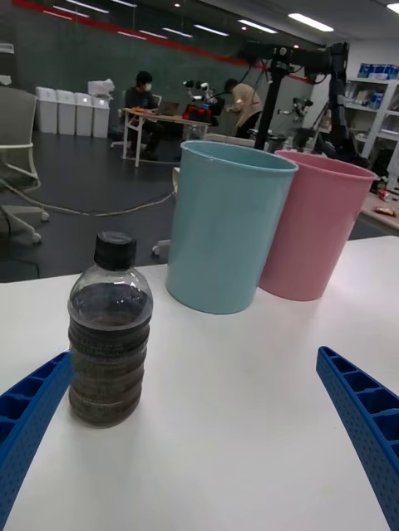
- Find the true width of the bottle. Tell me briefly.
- Close to 6.5 cm.
